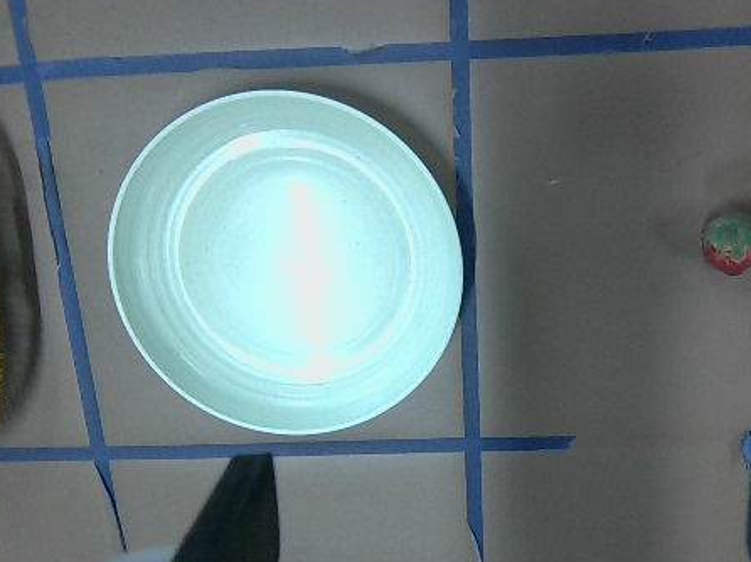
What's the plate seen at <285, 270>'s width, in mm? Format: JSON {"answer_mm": 197}
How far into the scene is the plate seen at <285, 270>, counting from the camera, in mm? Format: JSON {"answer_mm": 459}
